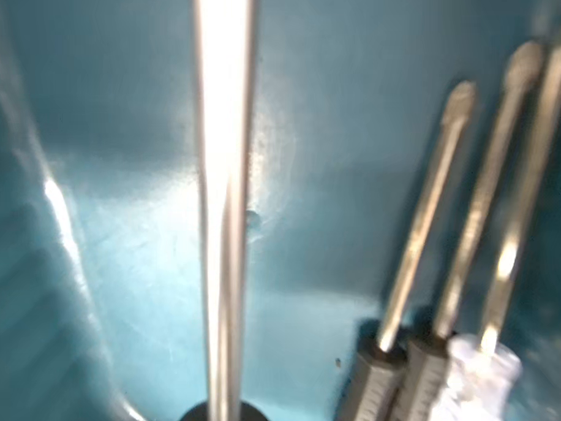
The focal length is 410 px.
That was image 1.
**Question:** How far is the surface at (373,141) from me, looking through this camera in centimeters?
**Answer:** About 10.6 cm from the camera.

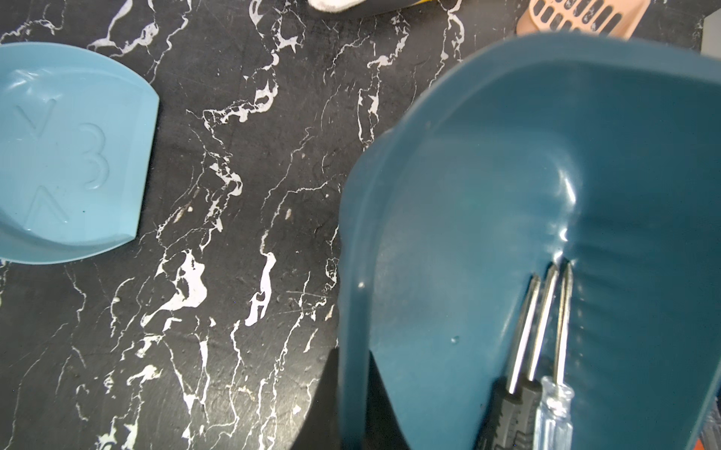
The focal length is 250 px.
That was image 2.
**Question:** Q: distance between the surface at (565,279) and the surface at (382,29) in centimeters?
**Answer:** I get 23.2 cm.

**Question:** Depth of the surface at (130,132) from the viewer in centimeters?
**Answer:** 19.5 cm, roughly.

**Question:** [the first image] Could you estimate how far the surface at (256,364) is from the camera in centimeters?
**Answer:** Roughly 14.6 cm from the viewpoint.

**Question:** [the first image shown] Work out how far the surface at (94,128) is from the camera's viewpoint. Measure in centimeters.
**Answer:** Depth: 10.8 cm.

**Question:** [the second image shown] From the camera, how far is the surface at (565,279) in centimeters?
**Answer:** Looks like 14.7 cm.

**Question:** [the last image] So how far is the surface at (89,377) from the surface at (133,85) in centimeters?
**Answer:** My estimate is 20.4 cm.

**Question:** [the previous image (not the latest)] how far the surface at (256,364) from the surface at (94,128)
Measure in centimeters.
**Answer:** Around 9.2 cm, point to point.

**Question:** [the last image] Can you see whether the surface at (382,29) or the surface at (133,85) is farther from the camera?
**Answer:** The surface at (382,29) is the more distant one.

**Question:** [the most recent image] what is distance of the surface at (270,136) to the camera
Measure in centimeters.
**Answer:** It's about 20.8 cm away.

